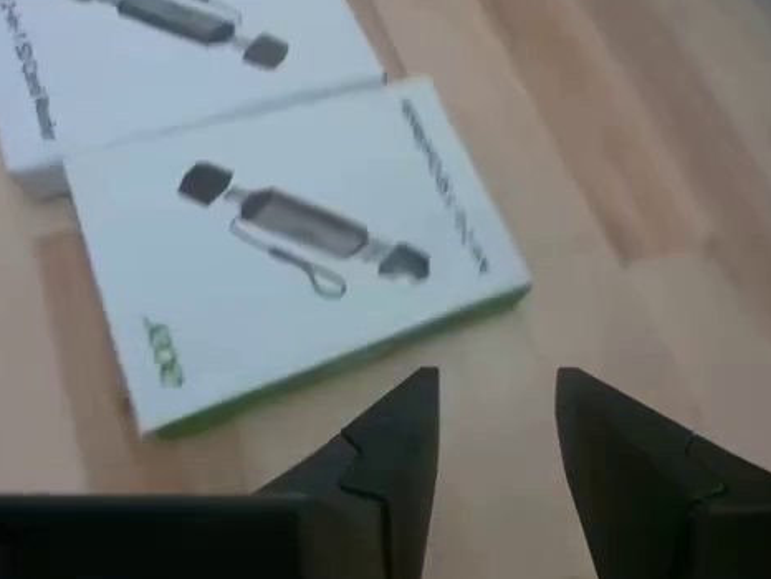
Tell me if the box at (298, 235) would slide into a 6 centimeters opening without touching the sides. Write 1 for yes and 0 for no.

0

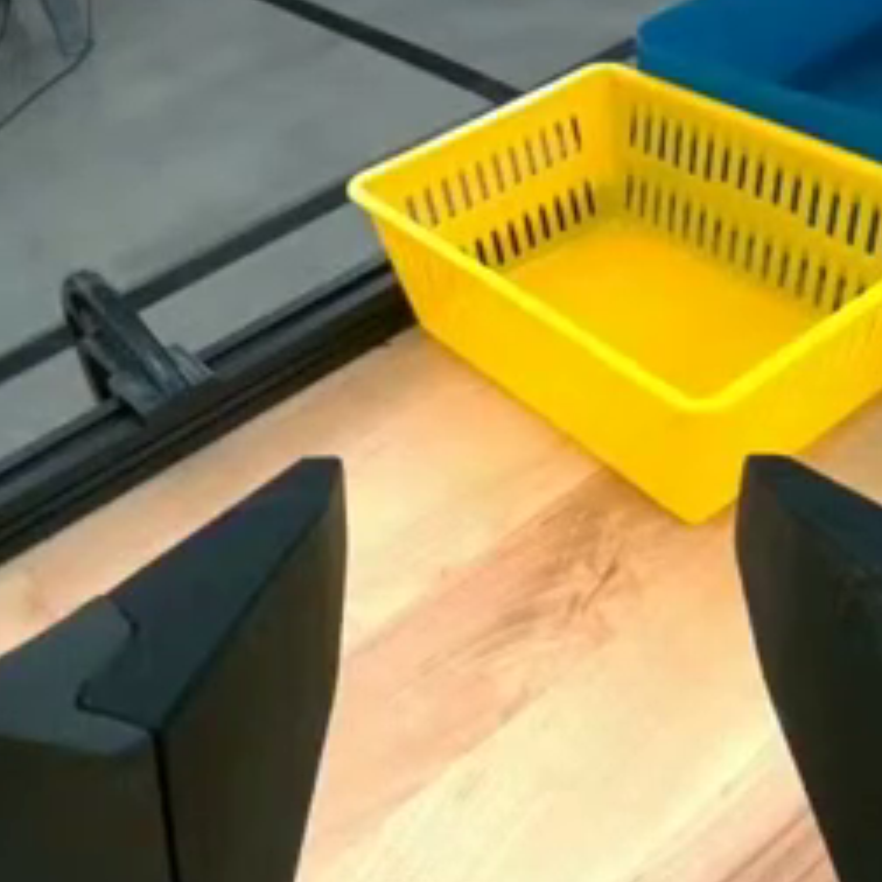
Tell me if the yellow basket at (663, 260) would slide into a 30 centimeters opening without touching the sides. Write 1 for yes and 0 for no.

1

